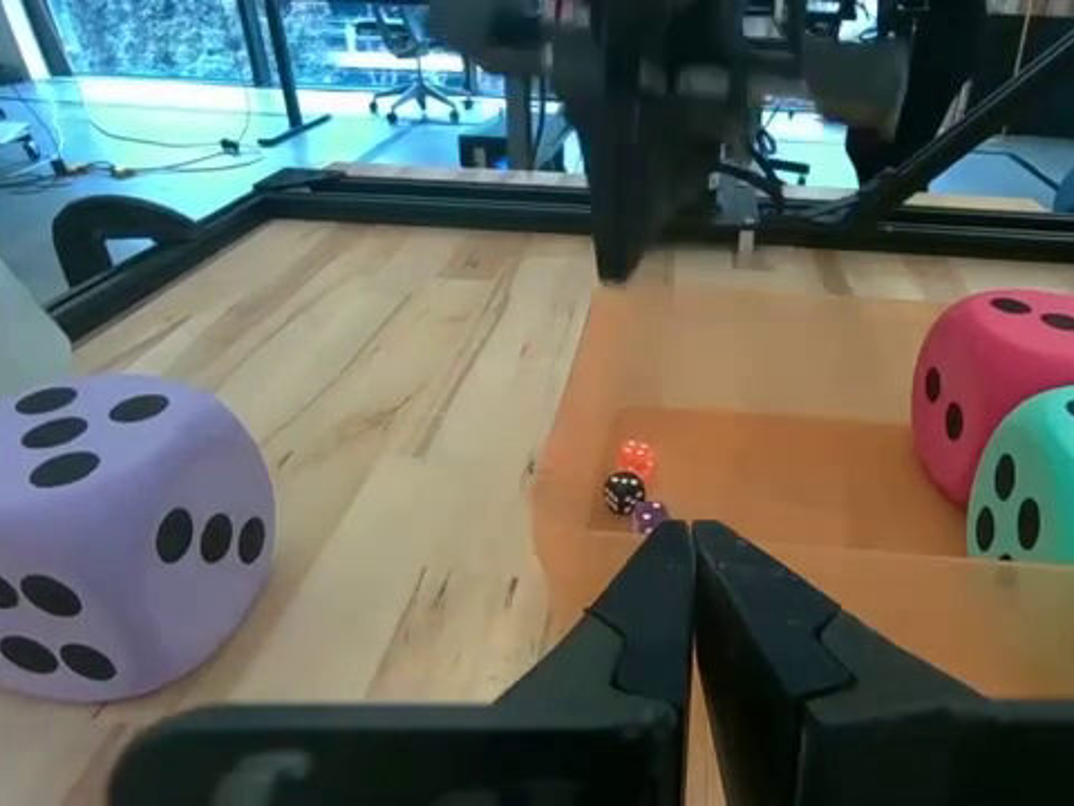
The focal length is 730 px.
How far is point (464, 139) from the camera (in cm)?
237.5
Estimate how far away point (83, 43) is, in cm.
433.0
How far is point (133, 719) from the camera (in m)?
0.229
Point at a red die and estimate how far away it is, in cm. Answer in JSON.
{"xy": [1021, 343], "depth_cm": 28.0}
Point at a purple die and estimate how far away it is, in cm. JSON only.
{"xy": [92, 491], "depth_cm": 20.2}
